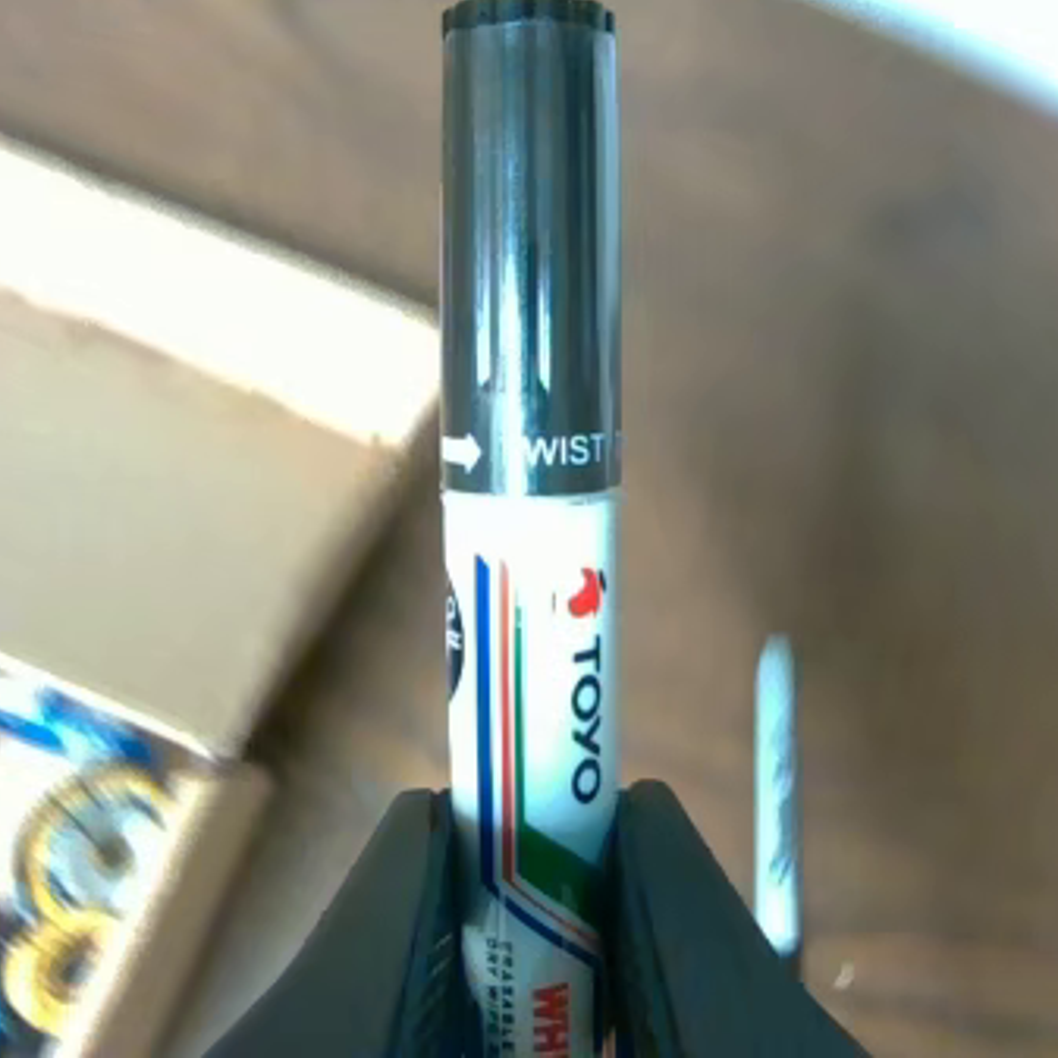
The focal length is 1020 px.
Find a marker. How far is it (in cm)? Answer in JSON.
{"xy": [529, 42], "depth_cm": 7.6}
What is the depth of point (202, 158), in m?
0.350
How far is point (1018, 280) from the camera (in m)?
0.378
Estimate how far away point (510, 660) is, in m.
0.080
